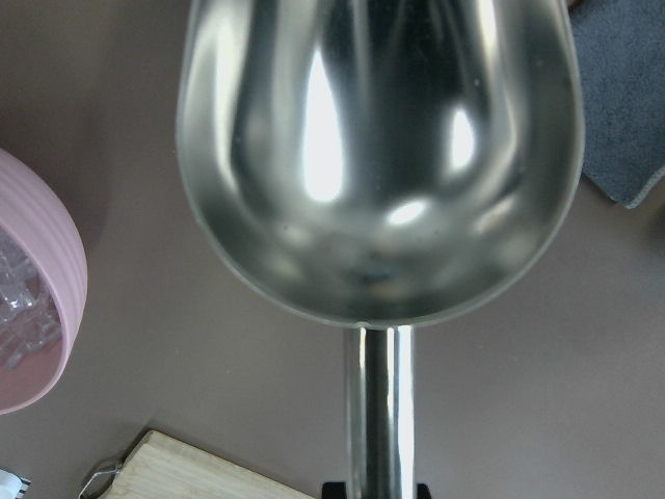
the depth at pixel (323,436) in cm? 46.1
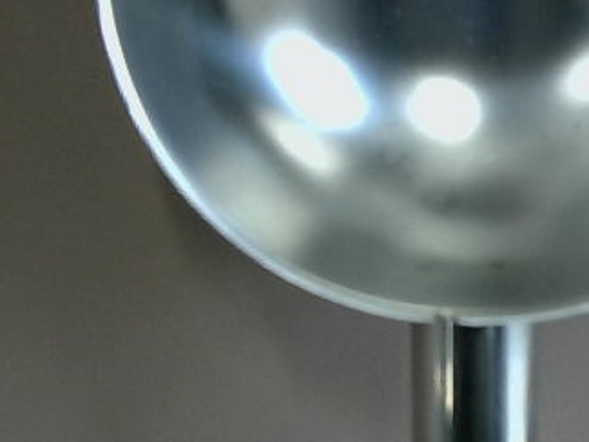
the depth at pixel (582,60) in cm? 12.7
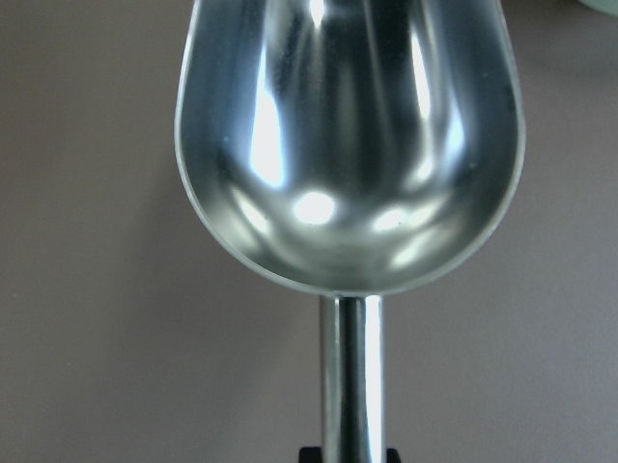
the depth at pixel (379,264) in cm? 12.7
